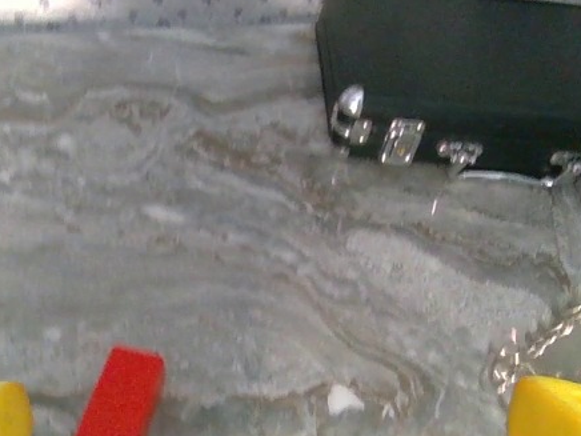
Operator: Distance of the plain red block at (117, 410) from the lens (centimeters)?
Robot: 26.0 centimetres from the camera.
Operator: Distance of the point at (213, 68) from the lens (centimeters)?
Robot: 50.4 centimetres from the camera.
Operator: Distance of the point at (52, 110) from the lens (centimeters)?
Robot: 43.7 centimetres from the camera.
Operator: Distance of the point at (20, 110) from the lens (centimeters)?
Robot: 43.2 centimetres from the camera.
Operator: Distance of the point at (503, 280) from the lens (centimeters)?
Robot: 38.8 centimetres from the camera.
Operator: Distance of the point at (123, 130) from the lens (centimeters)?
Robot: 43.3 centimetres from the camera.
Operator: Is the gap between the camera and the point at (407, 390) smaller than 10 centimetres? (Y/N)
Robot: N
